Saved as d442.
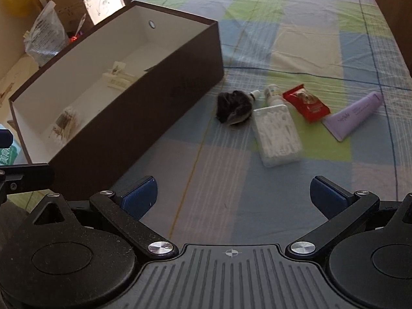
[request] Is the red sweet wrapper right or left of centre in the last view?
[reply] right
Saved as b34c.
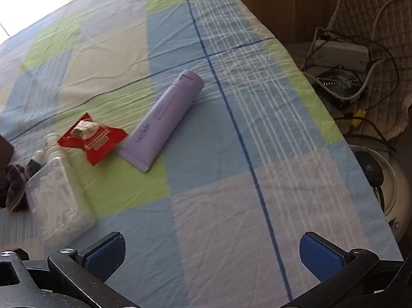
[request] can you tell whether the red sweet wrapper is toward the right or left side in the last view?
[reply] left
